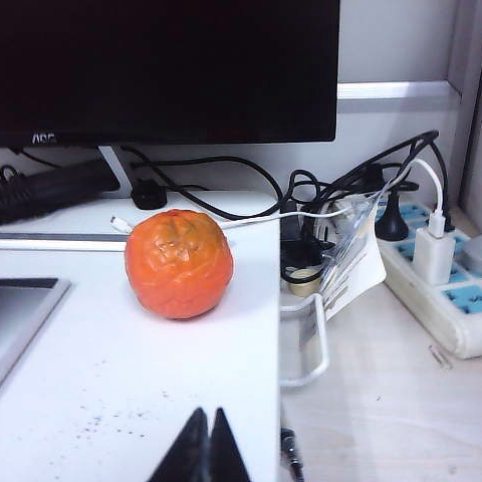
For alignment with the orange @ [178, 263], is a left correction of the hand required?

yes

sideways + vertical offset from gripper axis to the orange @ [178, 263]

left 0.04m; down 0.08m

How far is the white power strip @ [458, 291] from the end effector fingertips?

0.34m

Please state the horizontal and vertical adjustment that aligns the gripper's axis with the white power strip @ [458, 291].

right 0.17m; down 0.15m

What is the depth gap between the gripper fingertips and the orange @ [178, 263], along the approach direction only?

0.18m

